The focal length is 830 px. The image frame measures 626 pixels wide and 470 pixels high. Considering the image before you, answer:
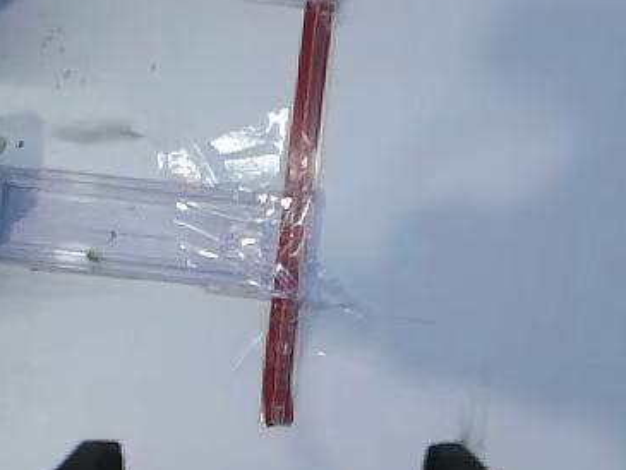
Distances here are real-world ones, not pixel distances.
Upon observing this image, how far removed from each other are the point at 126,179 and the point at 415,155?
0.106 metres

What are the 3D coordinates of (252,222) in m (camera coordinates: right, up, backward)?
(-0.022, 0.005, -0.304)

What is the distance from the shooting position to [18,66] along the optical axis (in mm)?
305

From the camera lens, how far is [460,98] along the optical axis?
0.311 m

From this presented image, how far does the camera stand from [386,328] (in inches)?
11.90

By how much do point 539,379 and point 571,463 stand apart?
32mm

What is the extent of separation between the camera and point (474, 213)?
0.307 metres

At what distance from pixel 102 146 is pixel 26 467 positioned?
118 millimetres

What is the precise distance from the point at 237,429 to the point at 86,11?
16.2 cm

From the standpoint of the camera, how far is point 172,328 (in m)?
0.299

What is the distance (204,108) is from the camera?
1.006 feet

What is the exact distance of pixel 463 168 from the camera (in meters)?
0.309

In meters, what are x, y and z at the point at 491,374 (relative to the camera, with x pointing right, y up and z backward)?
(0.064, -0.050, -0.302)

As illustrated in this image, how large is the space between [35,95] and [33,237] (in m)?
0.052

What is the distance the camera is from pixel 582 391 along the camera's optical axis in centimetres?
30.3

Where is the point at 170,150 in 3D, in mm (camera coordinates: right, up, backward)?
(-52, 31, -305)

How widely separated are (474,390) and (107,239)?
0.143 meters

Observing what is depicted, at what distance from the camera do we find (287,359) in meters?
0.299
